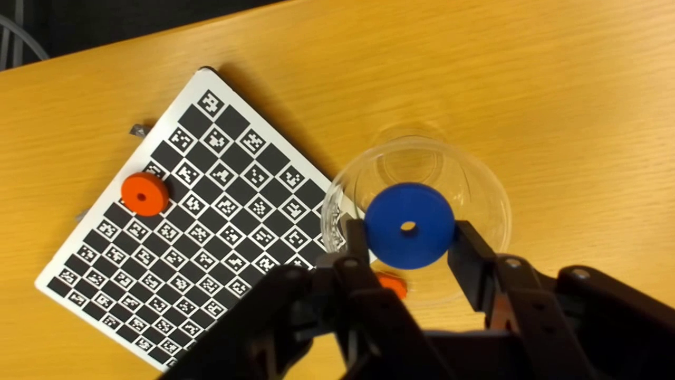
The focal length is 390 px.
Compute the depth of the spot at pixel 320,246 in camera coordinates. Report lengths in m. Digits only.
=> 0.327
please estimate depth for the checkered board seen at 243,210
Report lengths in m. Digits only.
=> 0.320
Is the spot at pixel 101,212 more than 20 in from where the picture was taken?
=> No.
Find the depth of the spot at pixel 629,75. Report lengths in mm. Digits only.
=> 252
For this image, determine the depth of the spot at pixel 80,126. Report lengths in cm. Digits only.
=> 32.9
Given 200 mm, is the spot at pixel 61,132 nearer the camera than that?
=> No.
